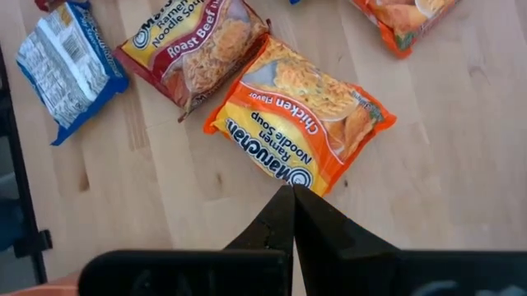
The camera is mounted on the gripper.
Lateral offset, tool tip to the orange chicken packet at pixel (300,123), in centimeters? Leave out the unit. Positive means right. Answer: +2.1
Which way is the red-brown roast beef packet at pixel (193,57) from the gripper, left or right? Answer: left
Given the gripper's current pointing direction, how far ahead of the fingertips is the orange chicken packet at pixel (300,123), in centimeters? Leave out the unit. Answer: 13.3
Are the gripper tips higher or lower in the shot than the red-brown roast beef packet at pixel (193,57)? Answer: lower
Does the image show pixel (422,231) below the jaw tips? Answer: yes
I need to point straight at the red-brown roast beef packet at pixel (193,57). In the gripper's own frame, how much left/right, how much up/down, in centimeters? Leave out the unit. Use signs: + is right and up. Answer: [-7.7, +4.9]
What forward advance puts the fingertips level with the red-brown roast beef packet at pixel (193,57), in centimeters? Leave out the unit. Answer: 16.6
